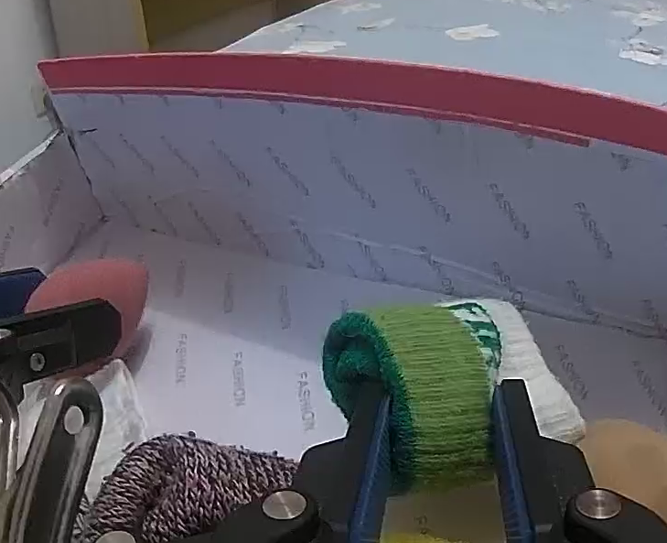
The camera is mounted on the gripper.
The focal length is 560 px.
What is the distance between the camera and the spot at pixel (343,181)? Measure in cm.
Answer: 19.0 centimeters
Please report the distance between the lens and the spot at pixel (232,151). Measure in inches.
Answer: 8.1 inches
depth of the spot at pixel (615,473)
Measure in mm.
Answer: 104 millimeters
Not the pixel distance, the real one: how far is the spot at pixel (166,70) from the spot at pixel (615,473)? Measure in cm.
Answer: 19.0 centimeters
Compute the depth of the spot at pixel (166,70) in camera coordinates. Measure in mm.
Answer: 193 millimeters
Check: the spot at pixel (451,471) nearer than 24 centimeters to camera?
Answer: yes
